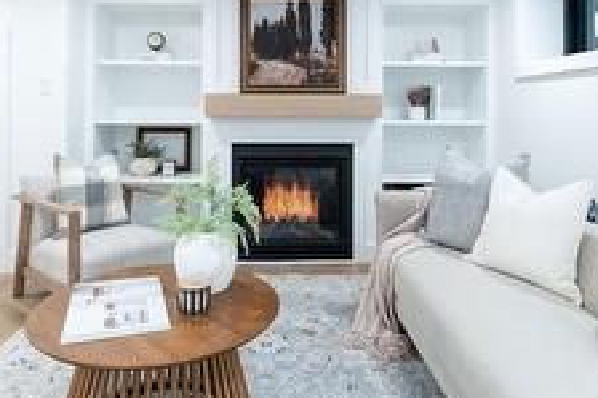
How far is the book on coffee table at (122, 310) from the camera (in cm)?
170.2
